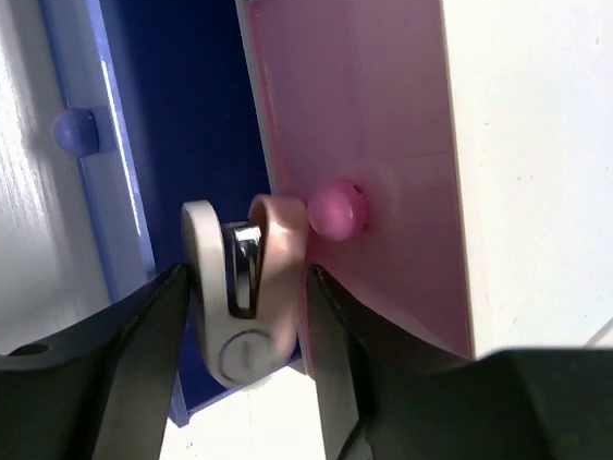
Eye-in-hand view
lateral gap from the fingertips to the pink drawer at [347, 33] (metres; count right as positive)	+0.029
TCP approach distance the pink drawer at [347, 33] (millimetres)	32
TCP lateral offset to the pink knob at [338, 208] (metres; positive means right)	+0.028
